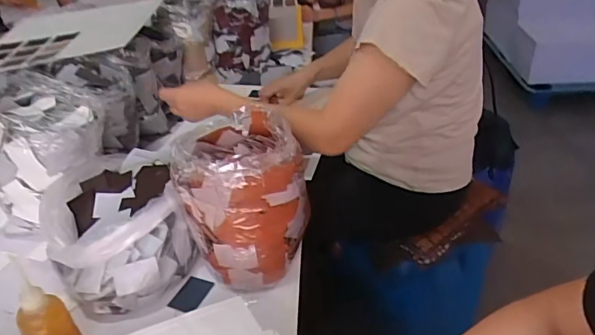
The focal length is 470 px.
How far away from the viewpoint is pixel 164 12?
1382mm

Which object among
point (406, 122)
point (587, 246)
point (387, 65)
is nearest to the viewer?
point (387, 65)

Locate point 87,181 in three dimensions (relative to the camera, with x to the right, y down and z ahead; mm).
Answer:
(-362, 24, 808)

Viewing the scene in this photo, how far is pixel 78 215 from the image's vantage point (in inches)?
30.98

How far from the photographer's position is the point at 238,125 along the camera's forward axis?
80.5cm

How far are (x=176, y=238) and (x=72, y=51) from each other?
740 mm

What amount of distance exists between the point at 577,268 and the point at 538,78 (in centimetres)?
112.9

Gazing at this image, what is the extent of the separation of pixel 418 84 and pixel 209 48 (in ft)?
2.702

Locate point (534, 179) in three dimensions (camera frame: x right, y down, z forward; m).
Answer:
(1.043, 0.054, 2.058)

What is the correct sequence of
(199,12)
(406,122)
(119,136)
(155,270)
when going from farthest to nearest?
(199,12)
(119,136)
(406,122)
(155,270)

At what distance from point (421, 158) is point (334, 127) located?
213 millimetres

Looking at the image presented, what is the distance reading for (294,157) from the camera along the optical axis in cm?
68.9

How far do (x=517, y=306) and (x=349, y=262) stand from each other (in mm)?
788

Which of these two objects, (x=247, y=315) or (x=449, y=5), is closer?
(x=247, y=315)

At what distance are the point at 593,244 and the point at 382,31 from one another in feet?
5.873

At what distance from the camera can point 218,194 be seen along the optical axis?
0.666 meters

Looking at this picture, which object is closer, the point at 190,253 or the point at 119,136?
the point at 190,253

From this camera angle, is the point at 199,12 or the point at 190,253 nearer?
the point at 190,253

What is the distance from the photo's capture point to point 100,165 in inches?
33.86

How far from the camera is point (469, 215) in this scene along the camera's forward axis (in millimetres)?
1083

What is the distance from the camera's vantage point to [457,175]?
38.50 inches

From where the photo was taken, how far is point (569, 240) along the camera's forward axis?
6.547 feet

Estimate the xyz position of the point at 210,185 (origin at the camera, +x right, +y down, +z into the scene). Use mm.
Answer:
(-123, 26, 662)
